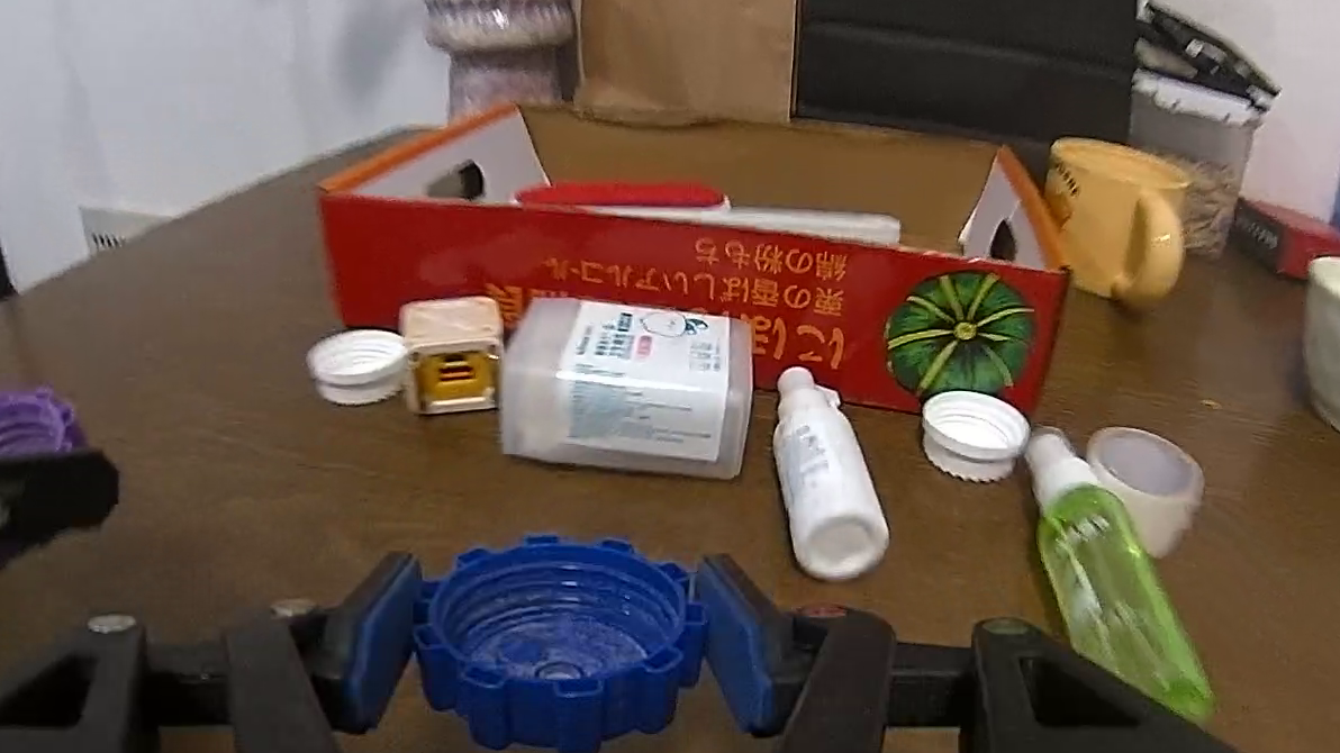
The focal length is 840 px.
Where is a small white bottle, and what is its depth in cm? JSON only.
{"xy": [827, 481], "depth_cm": 24.4}
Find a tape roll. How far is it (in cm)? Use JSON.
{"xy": [1141, 469], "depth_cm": 24.6}
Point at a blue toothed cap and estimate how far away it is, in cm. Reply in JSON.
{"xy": [558, 643], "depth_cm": 12.8}
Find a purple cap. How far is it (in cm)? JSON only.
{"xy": [6, 429], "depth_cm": 18.4}
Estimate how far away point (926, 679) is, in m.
0.086
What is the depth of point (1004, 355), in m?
0.293
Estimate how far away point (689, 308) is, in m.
0.337
